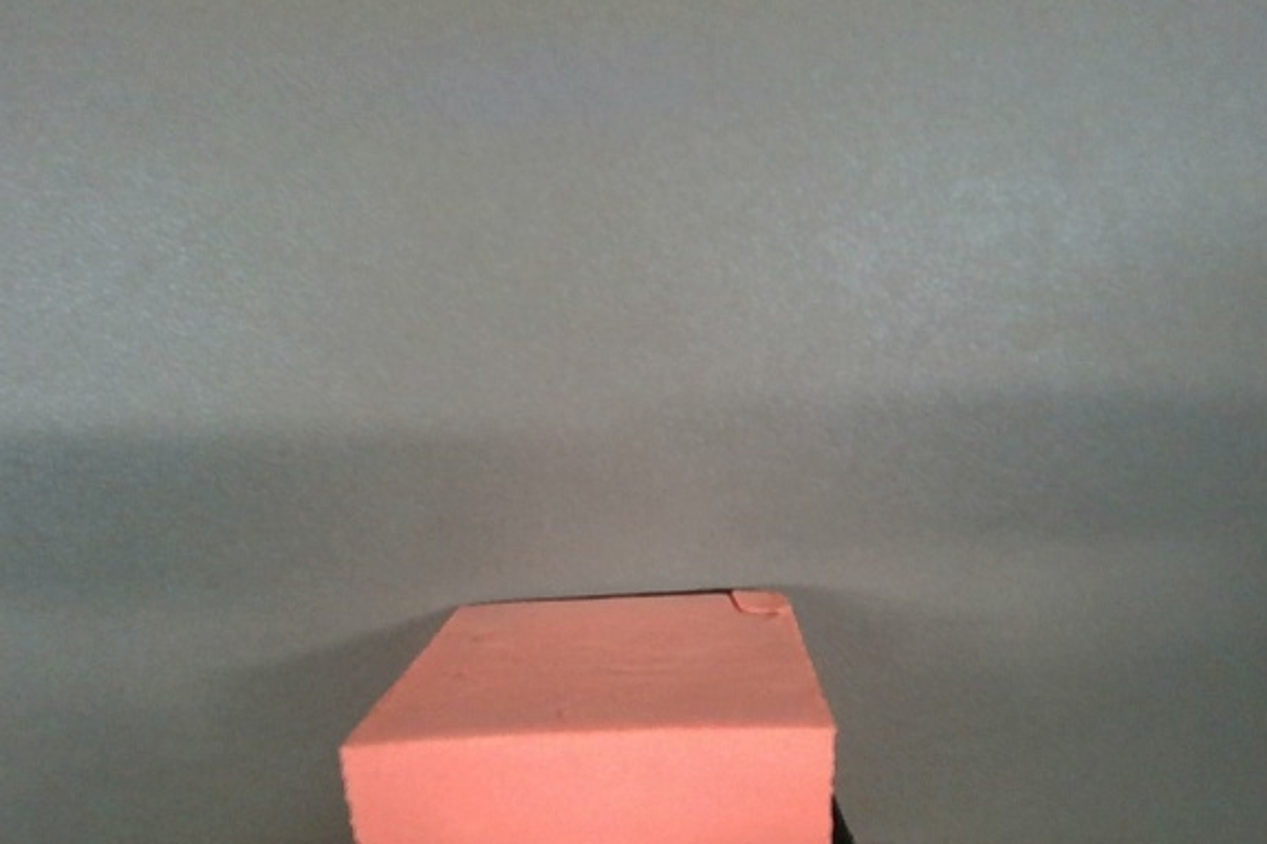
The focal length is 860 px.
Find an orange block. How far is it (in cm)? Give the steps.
Position in the image: (589, 785)
Opposite edges: (351, 805), (829, 805)
Apparent span = 829 − 351 = 478 px
Actual span ≈ 6.0 cm
Depth = focal length × actual span / apparent span = 860 × 6.0 / 478 = 10.8 cm
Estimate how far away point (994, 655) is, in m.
0.174
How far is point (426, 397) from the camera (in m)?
0.156
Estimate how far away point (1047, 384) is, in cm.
16.7
